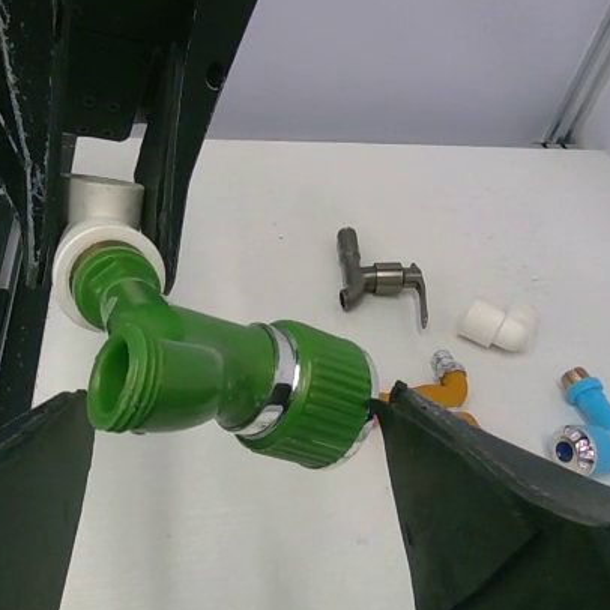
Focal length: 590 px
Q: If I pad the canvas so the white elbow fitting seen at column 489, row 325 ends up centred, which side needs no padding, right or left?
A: Left.
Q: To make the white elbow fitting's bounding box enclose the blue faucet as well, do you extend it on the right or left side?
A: Right.
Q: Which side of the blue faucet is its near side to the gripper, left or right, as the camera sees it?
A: Left.
